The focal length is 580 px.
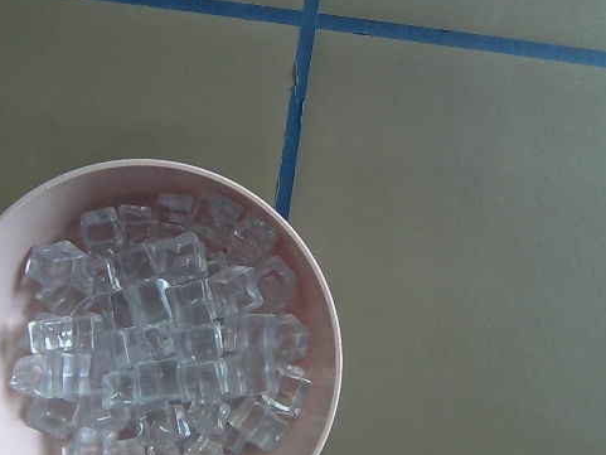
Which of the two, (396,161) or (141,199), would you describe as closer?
(141,199)

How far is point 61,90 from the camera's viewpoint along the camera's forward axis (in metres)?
0.391

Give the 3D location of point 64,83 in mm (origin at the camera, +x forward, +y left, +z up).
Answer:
(391, 159, 96)

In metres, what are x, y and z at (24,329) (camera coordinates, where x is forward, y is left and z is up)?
(0.342, 0.166, -0.061)

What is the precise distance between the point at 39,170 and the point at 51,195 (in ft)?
0.338

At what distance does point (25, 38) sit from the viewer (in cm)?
39.2

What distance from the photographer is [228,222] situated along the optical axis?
0.324 metres

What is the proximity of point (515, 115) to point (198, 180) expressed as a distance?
219 mm

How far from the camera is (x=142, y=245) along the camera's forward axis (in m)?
0.334

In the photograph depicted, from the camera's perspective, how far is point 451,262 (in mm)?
389

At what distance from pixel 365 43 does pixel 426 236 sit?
0.134 metres

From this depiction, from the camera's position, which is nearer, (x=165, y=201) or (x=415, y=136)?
(x=165, y=201)

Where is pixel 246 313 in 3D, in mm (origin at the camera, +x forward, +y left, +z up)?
(333, 33, -49)

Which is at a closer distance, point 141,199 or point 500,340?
point 141,199

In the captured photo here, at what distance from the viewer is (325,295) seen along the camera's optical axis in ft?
0.960

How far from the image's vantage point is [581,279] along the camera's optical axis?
1.275 ft

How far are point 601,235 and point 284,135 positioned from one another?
22.1 centimetres

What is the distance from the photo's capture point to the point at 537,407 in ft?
1.268

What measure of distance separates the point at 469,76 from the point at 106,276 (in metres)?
0.263

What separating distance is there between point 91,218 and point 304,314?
0.136 meters

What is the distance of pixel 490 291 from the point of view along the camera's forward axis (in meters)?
0.388
